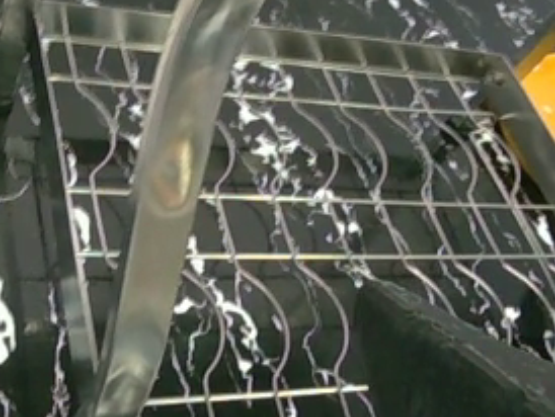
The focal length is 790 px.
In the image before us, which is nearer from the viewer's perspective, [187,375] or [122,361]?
[122,361]

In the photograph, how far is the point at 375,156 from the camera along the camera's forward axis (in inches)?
24.56

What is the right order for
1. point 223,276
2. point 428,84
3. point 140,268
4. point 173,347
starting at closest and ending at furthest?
point 140,268
point 173,347
point 223,276
point 428,84

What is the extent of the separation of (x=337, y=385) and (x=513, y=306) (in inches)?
6.71

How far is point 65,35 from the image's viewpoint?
55.4 cm

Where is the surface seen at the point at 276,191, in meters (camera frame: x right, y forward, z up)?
(-0.002, 0.557, 0.012)

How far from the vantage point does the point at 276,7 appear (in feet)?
2.250

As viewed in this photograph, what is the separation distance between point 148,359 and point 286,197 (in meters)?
0.304

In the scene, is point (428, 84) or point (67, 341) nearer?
point (67, 341)

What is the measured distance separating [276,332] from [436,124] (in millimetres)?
274

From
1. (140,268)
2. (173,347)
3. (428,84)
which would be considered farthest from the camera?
(428,84)

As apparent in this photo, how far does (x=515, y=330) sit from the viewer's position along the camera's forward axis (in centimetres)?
57.7

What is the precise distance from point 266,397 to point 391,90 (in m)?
0.322

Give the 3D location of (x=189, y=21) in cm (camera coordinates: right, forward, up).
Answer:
(-2.4, 20.9, 5.0)

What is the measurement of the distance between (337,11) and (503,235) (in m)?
0.244

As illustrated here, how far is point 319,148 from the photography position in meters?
0.601

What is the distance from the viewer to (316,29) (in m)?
0.691

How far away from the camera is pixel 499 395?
100mm

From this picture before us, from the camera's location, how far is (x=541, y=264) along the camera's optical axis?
628 millimetres

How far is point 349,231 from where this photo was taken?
56.4 centimetres

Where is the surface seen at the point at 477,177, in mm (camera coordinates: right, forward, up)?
(155, 660, 25)

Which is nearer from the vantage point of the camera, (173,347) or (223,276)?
(173,347)

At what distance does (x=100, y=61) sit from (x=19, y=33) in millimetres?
109
